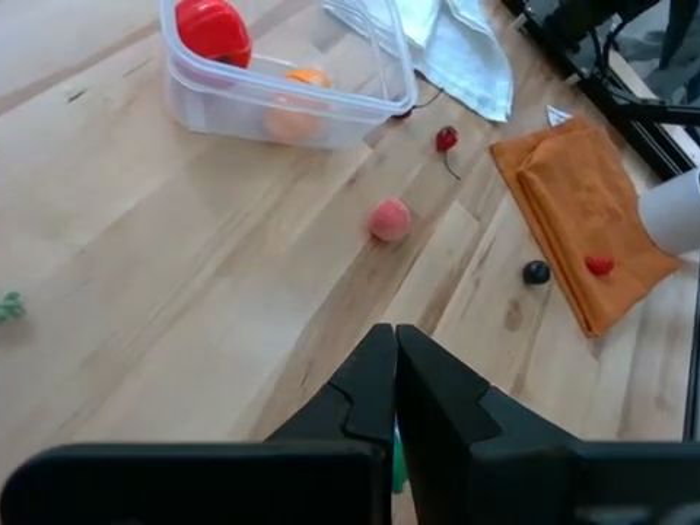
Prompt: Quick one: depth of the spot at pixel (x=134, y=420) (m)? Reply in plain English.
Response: 0.261 m from the camera.

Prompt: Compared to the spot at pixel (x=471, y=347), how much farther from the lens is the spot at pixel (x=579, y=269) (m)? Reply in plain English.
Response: Around 0.089 m, I think.

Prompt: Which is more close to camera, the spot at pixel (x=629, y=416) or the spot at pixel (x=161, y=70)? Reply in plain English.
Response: Pretty sure it's the spot at pixel (x=161, y=70).

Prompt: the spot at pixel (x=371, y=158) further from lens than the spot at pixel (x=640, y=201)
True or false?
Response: False.

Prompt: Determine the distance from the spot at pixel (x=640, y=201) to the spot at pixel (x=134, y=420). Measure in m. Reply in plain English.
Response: Somewhere around 0.637 m.

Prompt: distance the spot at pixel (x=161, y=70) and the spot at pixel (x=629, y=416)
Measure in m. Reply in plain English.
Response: ~0.525 m

